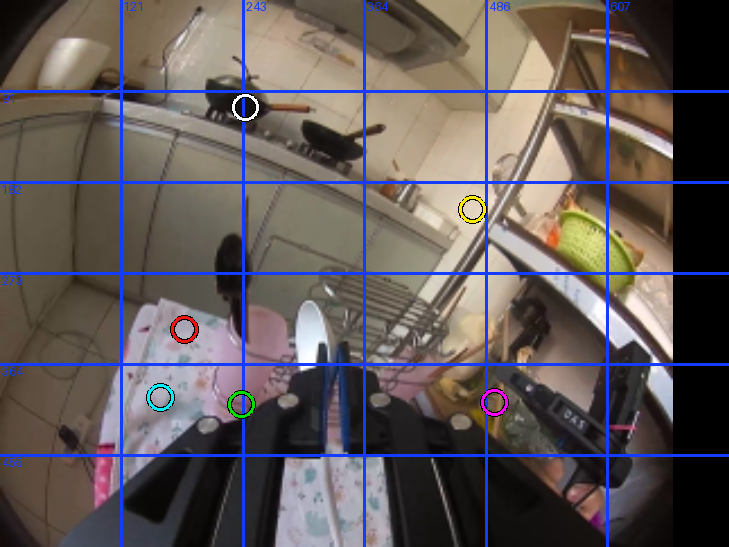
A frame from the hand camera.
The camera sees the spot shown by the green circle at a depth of 10.6 inches.
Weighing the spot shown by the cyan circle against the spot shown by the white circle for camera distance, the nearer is the spot shown by the cyan circle.
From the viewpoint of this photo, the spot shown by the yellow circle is 40.4 inches away.
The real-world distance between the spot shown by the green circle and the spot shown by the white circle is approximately 39.4 inches.
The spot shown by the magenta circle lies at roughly 19.7 inches from the camera.
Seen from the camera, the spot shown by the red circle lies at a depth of 14.2 inches.
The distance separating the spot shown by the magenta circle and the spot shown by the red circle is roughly 26.7 inches.
